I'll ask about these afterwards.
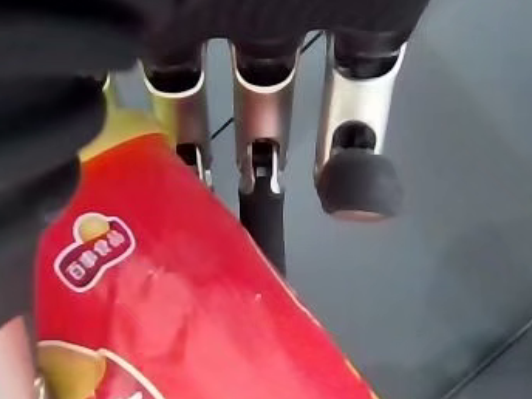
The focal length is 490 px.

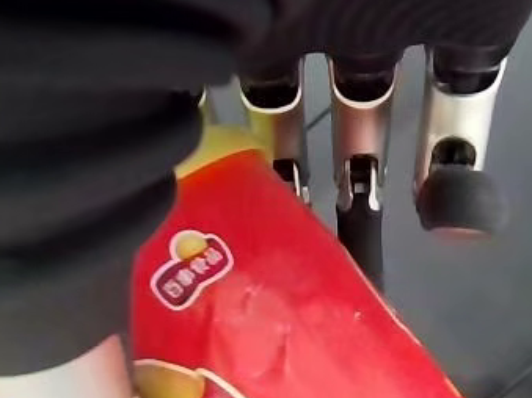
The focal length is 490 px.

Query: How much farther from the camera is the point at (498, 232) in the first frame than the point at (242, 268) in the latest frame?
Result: 22.0cm.
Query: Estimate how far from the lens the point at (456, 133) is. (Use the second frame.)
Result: Approx. 13.4cm.
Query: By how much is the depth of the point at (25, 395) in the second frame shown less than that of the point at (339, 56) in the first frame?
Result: 5.3cm.
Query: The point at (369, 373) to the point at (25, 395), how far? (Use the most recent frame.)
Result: Approx. 6.2cm.
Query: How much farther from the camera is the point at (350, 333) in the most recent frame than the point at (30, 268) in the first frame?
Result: 3.3cm.
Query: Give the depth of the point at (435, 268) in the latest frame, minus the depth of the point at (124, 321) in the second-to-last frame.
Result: 21.7cm.
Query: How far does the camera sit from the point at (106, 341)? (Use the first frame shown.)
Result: Approx. 10.0cm.
